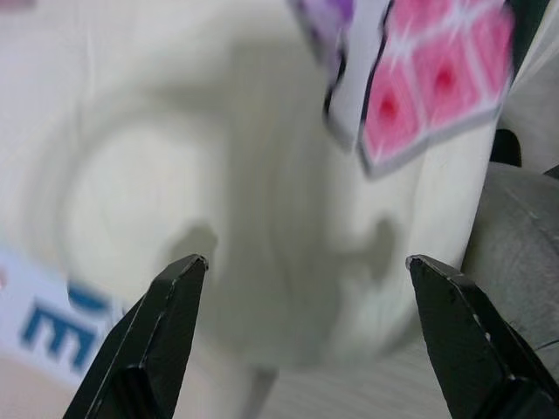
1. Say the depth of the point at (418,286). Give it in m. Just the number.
0.108
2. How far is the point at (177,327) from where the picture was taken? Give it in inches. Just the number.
3.3
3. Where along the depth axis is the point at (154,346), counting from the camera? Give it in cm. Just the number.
7.1
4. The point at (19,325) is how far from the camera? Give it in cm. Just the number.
24.0
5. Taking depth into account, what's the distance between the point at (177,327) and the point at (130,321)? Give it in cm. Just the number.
1.2
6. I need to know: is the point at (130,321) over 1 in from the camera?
Yes
